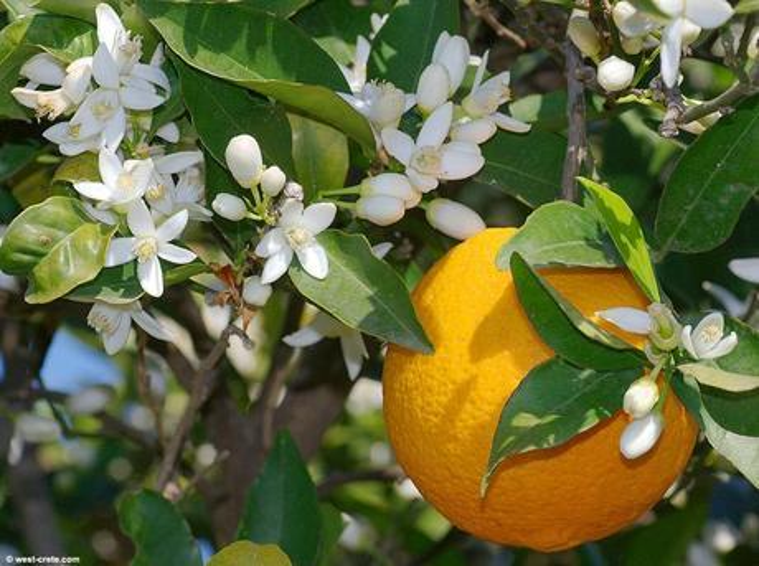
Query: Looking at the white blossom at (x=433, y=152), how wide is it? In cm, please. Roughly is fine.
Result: approximately 3 cm
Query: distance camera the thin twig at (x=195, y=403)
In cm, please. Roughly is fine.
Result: approximately 78 cm
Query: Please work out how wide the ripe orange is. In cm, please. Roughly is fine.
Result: approximately 8 cm
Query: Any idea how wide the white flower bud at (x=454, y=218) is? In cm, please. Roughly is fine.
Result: approximately 1 cm
